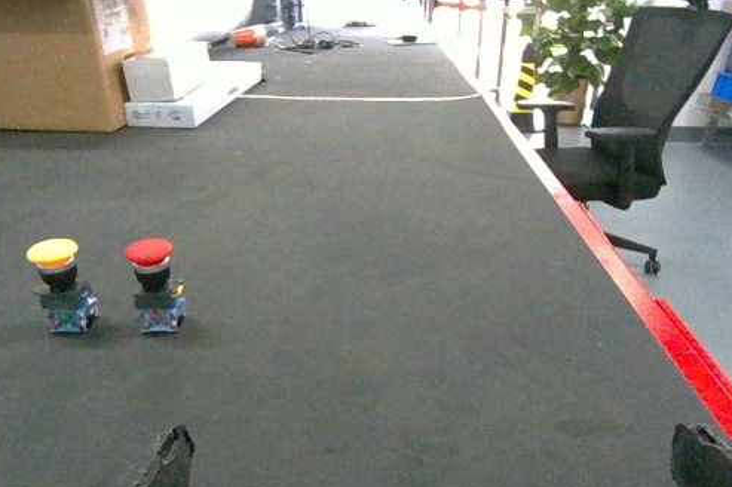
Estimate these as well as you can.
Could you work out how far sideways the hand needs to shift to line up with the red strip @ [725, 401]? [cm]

right by 25.6 centimeters

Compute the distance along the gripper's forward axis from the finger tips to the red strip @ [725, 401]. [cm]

~29.1 centimeters

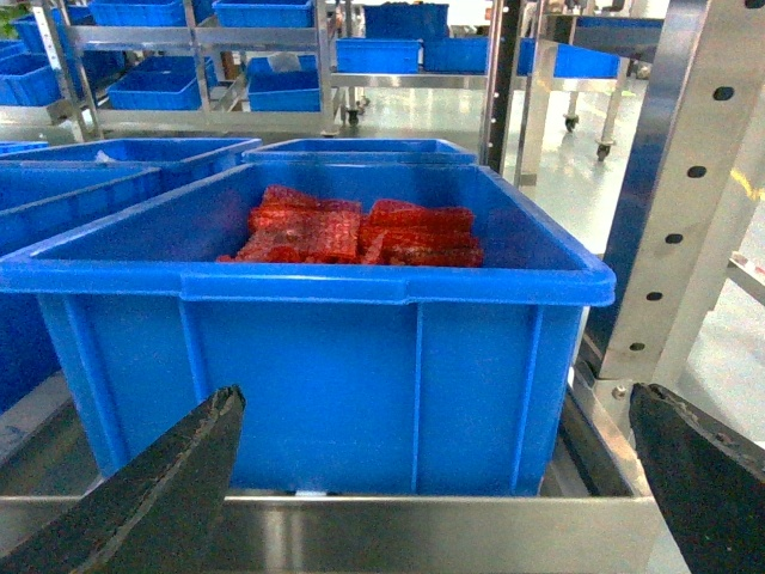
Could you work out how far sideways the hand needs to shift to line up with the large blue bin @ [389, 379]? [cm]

left by 1.3 centimeters

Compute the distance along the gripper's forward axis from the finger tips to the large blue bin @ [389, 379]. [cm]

~14.4 centimeters

